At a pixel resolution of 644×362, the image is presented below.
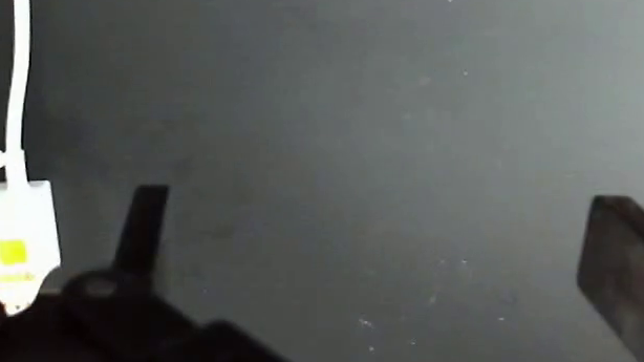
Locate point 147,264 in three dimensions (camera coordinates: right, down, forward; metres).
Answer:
(-0.029, 0.014, 0.124)

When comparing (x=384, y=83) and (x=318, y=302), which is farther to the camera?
(x=318, y=302)

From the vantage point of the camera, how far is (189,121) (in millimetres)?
536

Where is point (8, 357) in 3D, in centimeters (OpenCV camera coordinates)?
(-4.4, 2.5, 10.5)

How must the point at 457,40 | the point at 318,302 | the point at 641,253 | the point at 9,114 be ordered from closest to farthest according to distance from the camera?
1. the point at 641,253
2. the point at 9,114
3. the point at 457,40
4. the point at 318,302

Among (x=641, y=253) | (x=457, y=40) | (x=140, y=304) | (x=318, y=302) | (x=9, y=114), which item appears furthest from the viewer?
(x=318, y=302)

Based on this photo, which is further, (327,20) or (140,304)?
(327,20)

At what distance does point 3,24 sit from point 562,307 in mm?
470

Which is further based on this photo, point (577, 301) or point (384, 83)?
point (577, 301)

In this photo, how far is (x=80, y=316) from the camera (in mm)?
107

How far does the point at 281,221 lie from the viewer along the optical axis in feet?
1.886

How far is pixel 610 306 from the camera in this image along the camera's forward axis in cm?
15.9

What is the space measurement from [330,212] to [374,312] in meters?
0.093

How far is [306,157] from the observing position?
0.558m

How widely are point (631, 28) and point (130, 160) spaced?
0.362 meters

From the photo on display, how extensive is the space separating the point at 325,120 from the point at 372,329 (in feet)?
0.586

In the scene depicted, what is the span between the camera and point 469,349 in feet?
2.095

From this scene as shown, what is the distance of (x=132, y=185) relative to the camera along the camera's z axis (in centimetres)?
54.8

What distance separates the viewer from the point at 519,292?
2.047ft

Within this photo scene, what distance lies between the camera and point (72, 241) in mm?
558

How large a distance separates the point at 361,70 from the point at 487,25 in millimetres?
91

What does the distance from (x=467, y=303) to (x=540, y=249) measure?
2.74 inches

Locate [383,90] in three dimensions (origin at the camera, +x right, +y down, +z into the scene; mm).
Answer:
(42, -64, 546)
